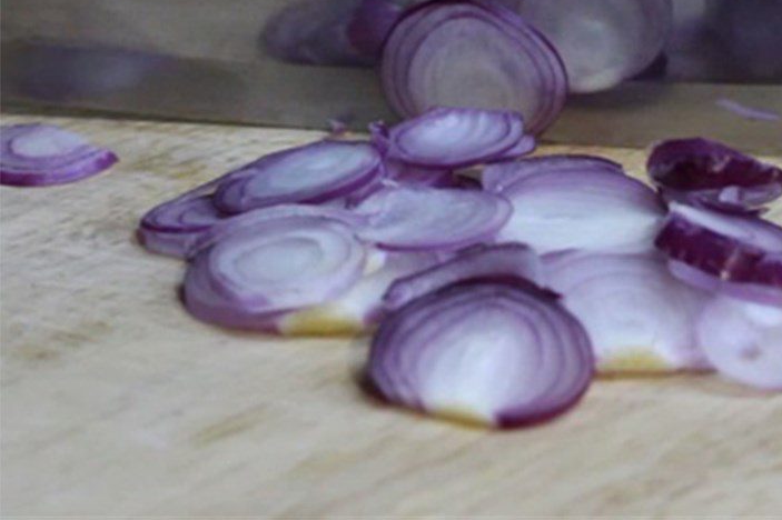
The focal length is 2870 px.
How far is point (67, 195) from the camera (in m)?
0.547
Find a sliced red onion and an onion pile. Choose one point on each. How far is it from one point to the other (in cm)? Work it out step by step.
Sliced red onion: pixel (482, 356), depth ≈ 47.3 cm
Onion pile: pixel (506, 262), depth ≈ 49.6 cm
Gap across the image ≈ 1.5 cm
Depth gap = 49.6 - 47.3 = 2.3 cm
Straight-line distance = √(gap across the image² + depth gap²) = √(1.5² + 2.3²) = 2.7 cm
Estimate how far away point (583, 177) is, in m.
0.533
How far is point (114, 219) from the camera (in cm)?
53.8
